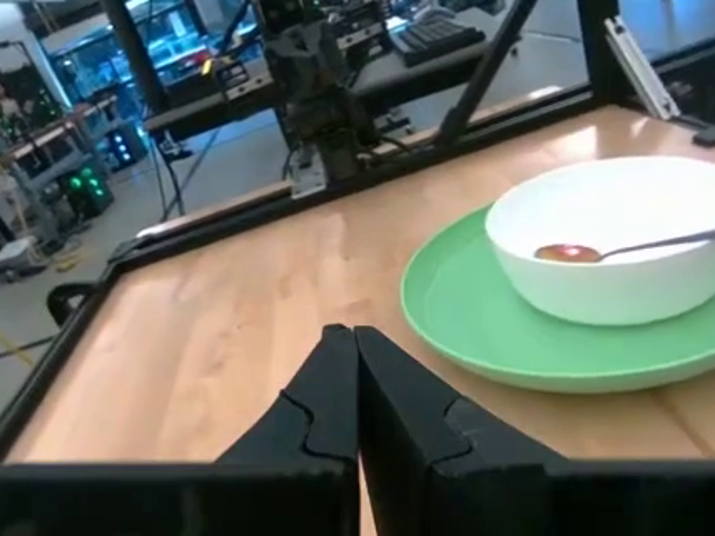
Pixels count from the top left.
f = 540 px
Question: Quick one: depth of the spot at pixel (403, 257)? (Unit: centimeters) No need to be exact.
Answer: about 56 cm

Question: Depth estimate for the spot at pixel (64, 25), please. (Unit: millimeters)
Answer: about 4629 mm

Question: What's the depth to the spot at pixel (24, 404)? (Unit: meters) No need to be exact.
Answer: about 0.52 m

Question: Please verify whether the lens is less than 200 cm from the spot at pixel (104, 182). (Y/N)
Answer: N

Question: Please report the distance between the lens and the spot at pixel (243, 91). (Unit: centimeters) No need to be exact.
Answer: about 110 cm

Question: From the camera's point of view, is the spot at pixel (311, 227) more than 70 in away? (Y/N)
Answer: N

